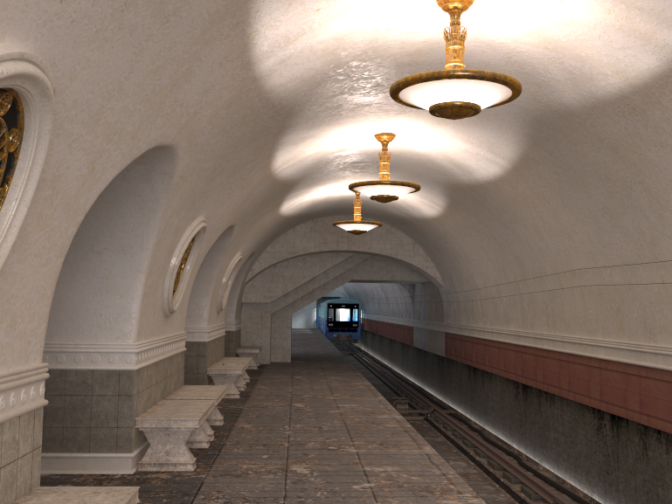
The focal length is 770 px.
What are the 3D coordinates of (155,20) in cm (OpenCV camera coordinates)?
(-97, -124, 416)

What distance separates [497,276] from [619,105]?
8.08 meters

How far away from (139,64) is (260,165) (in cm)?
551

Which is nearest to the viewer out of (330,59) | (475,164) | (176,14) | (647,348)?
(176,14)

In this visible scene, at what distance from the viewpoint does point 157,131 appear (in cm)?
556

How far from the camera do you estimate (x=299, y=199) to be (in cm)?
1538

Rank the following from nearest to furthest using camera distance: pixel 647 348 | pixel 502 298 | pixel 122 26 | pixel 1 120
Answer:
pixel 1 120 → pixel 122 26 → pixel 647 348 → pixel 502 298

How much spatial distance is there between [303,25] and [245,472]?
4.23 metres

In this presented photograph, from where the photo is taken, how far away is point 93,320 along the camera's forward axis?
24.5 feet

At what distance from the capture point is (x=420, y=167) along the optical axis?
499 inches

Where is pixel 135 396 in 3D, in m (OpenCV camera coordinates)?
(-1.93, 1.39, 7.49)

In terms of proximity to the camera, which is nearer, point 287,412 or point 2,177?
point 2,177

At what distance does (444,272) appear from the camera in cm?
1963

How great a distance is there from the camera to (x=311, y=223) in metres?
20.3

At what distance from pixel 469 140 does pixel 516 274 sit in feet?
13.6

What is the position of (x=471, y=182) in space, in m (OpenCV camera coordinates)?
(2.14, -1.10, 12.18)

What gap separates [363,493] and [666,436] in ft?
13.0

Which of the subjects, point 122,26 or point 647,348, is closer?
point 122,26

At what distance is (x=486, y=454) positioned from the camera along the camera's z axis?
13.7 metres

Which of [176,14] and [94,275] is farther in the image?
[94,275]

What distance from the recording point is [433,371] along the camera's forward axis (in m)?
23.3

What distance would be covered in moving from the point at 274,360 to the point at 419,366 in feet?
19.1

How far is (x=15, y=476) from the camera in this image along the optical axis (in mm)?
4327
